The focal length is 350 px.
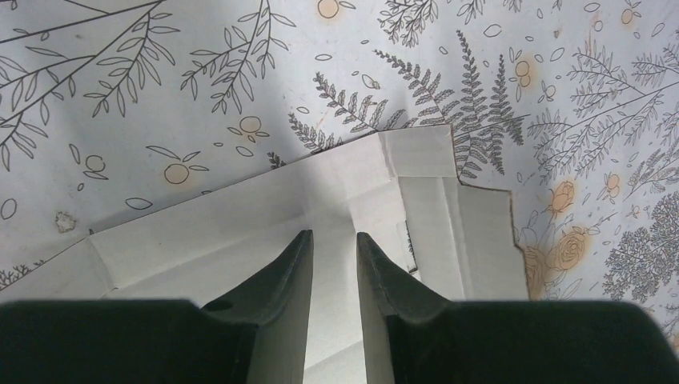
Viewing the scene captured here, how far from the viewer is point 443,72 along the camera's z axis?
0.16 m

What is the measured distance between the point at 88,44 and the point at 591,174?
0.857ft

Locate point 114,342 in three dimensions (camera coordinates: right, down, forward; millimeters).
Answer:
(-21, 14, 31)

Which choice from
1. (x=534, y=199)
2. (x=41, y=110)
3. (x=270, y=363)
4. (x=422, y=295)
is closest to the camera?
(x=270, y=363)

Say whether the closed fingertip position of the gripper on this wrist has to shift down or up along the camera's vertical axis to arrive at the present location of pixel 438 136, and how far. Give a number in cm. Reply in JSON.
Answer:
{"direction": "up", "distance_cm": 4.3}

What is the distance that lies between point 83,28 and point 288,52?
68 millimetres

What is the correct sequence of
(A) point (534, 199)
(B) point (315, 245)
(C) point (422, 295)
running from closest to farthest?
(C) point (422, 295) → (B) point (315, 245) → (A) point (534, 199)

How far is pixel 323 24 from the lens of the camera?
0.450 ft

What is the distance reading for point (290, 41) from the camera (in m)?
0.13

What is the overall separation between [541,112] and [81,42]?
0.685ft

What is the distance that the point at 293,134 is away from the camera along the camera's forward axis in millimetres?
143

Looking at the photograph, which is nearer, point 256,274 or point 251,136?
point 256,274

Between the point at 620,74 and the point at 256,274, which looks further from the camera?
the point at 620,74

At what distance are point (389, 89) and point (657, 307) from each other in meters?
0.30

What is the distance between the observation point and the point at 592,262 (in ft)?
0.76

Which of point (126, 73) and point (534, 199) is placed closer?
point (126, 73)

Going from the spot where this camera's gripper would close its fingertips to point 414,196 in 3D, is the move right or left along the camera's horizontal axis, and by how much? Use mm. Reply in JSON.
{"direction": "right", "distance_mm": 36}

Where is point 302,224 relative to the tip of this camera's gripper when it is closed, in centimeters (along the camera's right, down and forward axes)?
(-1.5, -0.6, 0.3)

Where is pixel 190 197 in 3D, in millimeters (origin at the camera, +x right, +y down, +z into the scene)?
(-59, 1, 134)

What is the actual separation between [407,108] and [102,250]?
13.8cm

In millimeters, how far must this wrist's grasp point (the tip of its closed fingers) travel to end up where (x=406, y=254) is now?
46

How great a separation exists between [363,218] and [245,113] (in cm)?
7.0

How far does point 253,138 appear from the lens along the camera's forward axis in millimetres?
138

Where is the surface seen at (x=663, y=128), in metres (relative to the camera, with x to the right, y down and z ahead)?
(0.213, -0.044, 0.225)

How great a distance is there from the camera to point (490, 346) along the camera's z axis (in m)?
0.03

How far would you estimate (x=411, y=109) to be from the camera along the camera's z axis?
15.9 centimetres

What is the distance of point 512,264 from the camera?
5.27 inches
